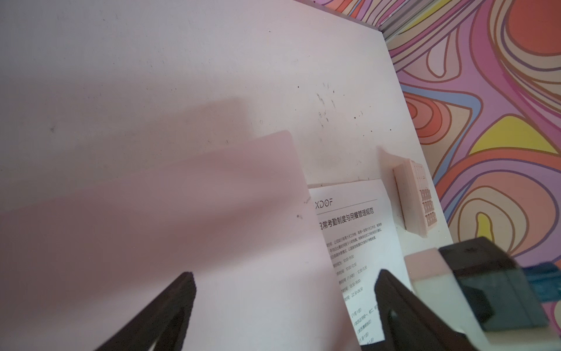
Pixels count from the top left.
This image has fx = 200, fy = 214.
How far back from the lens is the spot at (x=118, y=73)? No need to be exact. ~16 cm.
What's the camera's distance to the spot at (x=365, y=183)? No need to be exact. ~31 cm.
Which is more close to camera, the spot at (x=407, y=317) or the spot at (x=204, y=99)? The spot at (x=407, y=317).
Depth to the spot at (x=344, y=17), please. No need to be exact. ~41 cm.
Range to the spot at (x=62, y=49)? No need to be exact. ~14 cm.
